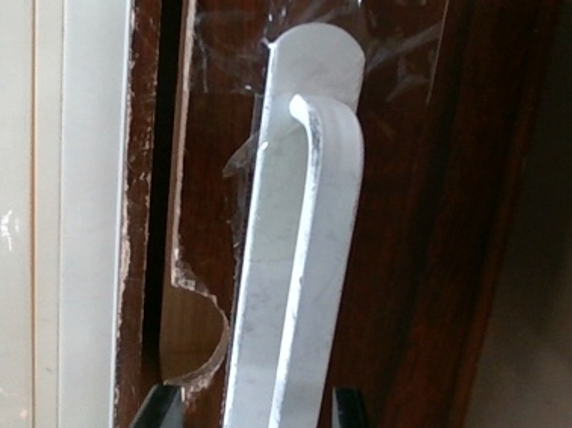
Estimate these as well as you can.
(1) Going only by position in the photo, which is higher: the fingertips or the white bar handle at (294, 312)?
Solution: In the photo, the white bar handle at (294, 312) appears higher than the fingertips.
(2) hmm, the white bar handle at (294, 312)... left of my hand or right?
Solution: With respect to the fingers, the white bar handle at (294, 312) is located on the right.
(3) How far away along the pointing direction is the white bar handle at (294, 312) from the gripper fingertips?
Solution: Counting only the direction the gripper points, the white bar handle at (294, 312) is ahead of the jaw tips by 0.006 meters.
